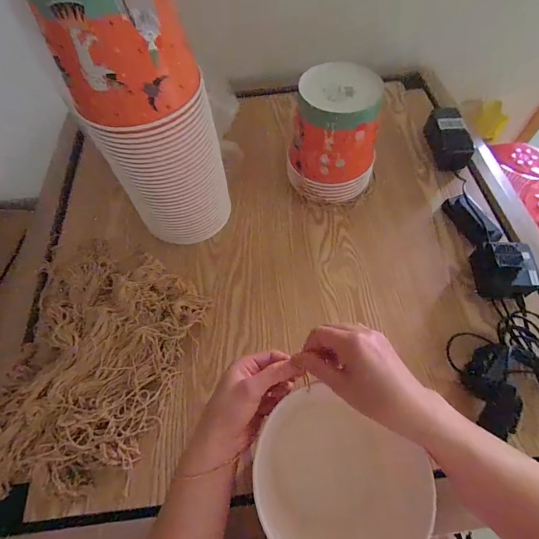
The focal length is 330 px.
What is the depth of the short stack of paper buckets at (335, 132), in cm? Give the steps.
Opposite edges: (344, 62), (324, 203)
Real span: about 24.4 cm
Span in the image = sqrt((344 - 324)^2 + (203 - 62)^2) = 142 px
Distance from the camera = focal length * real span / span in the image = 330 * 24.4 / 142 = 56.7 cm
